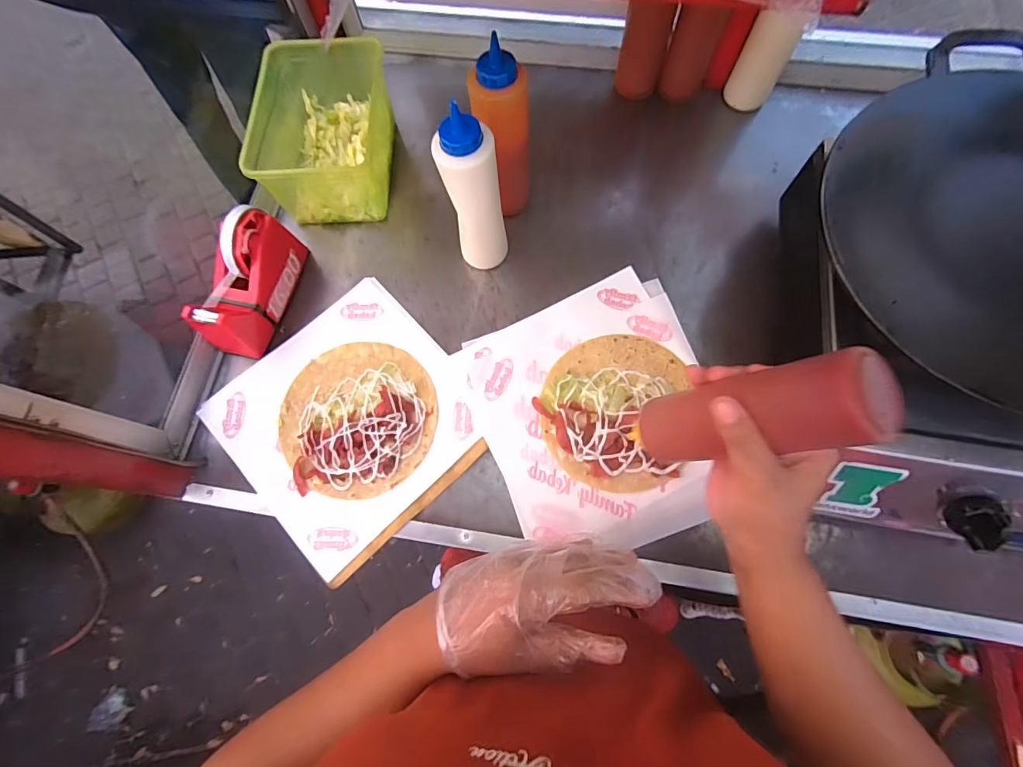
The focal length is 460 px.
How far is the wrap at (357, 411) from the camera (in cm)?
51.0
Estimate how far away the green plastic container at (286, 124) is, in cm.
60.0
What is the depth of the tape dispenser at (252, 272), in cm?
53.2
